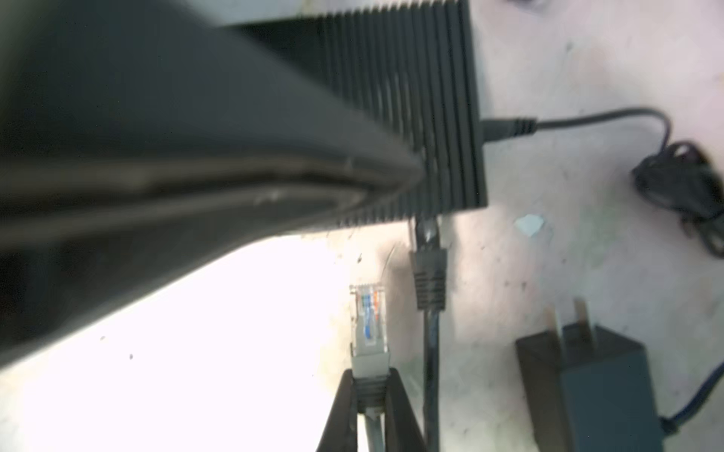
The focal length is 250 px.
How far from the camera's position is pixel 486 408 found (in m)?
0.115

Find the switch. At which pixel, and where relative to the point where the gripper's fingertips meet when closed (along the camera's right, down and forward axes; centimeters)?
(411, 117), offset (1.6, -8.8, -0.8)

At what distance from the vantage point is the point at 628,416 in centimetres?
8.9

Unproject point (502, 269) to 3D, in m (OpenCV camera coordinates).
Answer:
(0.060, 0.014, 0.113)

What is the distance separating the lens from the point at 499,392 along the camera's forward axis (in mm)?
114

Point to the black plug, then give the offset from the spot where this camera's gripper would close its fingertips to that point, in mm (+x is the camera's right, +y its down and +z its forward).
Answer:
(430, 279), offset (24, -35, 1)

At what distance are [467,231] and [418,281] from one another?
34mm

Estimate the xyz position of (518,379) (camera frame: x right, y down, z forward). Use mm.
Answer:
(67, 60, 115)

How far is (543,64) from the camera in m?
0.111

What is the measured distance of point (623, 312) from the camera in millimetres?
115

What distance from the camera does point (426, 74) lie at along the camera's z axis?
86mm

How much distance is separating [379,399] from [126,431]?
0.384 ft

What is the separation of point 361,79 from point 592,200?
4.37 inches

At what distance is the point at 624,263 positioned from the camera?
0.375 feet

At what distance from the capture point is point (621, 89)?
0.368ft

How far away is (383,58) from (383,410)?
0.111 meters
